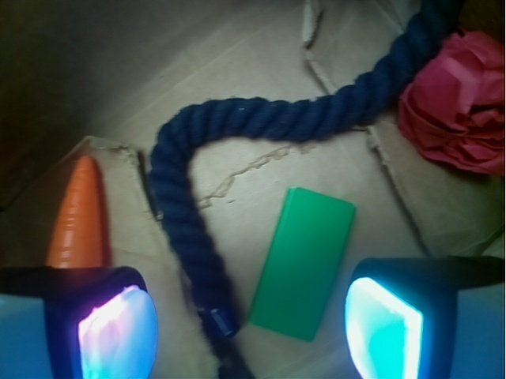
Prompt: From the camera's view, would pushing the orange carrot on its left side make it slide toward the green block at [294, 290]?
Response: Yes

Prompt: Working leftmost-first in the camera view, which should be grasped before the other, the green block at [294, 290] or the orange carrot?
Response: The orange carrot

